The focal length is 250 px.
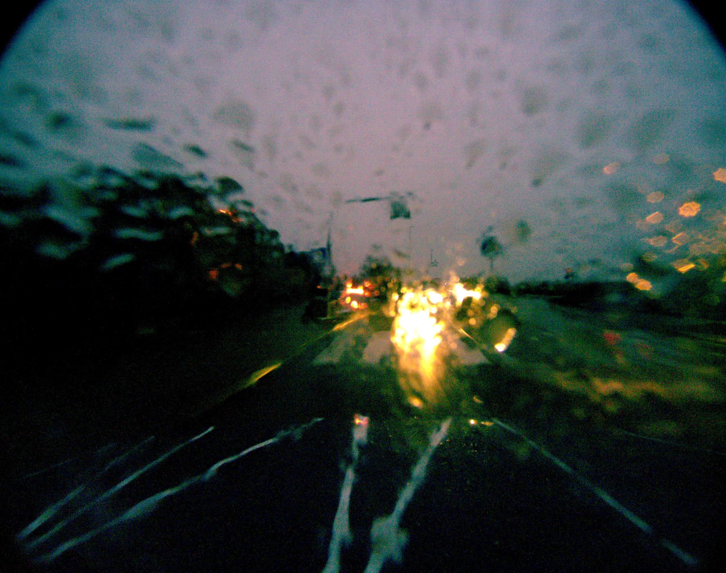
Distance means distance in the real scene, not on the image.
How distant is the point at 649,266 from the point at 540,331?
19.8ft

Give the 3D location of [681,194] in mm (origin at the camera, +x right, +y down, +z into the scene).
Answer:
(4226, -1263, 3395)

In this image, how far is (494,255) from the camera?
954 cm

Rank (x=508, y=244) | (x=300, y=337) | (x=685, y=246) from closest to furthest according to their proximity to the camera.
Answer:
(x=685, y=246)
(x=300, y=337)
(x=508, y=244)

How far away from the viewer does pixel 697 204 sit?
3113mm

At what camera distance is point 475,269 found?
9.86m

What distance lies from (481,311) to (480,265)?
2.40 metres

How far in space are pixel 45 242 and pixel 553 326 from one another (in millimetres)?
37861

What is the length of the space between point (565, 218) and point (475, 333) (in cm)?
548

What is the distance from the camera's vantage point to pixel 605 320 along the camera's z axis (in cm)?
388

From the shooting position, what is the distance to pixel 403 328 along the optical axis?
10.6 m

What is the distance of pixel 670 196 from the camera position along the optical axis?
3.44 metres

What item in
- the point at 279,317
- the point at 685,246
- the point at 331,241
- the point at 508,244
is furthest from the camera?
the point at 279,317

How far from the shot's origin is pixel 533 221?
882 cm

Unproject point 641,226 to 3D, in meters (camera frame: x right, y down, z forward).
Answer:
(4.07, -0.92, 3.74)

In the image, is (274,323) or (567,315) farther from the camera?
(274,323)

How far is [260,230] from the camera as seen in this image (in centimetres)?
2393

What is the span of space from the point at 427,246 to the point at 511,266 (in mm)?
34370

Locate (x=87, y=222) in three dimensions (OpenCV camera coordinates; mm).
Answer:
(-20012, -4839, 18423)

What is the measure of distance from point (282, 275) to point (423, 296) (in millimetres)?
21138

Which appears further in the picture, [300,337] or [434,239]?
[434,239]

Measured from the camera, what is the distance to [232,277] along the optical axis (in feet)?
76.2

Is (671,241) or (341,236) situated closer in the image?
(671,241)
